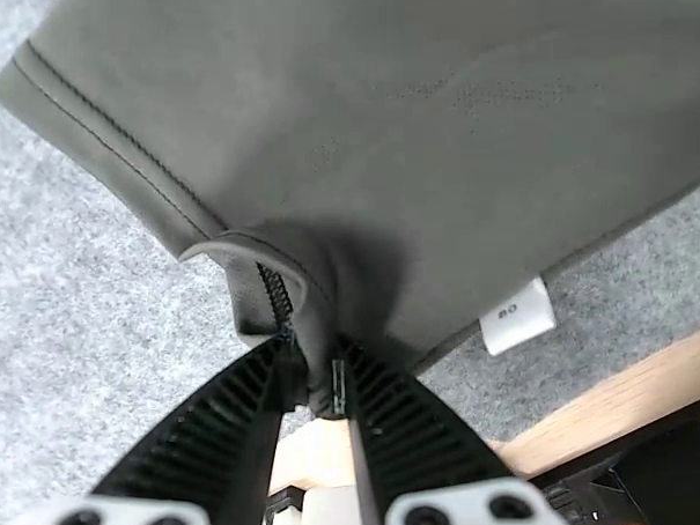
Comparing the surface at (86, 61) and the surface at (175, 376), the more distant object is the surface at (175, 376).
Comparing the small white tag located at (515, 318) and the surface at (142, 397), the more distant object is the surface at (142, 397).
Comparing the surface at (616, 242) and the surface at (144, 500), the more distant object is the surface at (616, 242).
